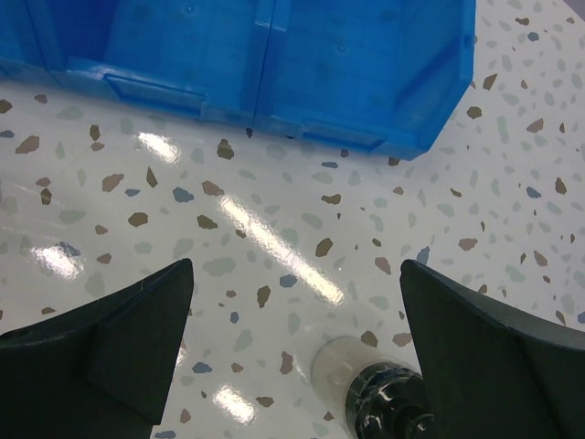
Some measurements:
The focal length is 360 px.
The spot at pixel [137, 375] appears at a camera distance of 102 mm.
The distance from the camera to the spot at pixel [167, 359] comes out to 123 mm.
Relative to the camera, the spot at pixel [196, 405] sits at a depth of 299 mm.
The distance between the lens and the spot at pixel [210, 270] is 315 mm.
The camera sees the spot at pixel [288, 362] at a depth of 319 mm.
The spot at pixel [196, 405] and the spot at pixel [288, 362] are 85 mm apart.
Straight-line distance, the spot at pixel [167, 359] to the spot at pixel [210, 270]: 195 mm.
